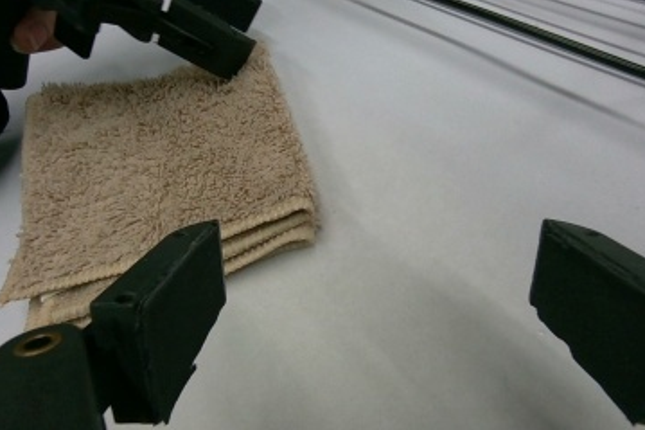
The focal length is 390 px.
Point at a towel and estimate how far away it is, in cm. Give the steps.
Location: (162, 153)
Edge pixels: (22, 212), (304, 157)
Span in pixels = √((304 - 22)² + (212 - 157)²) = 287 px
Physical span ≈ 12.9 cm
Distance = focal length · physical span / span in pixels = 390 · 12.9 / 287 = 17.5 cm
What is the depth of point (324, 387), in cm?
12.8
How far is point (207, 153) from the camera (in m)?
0.177
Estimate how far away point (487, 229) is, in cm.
14.6
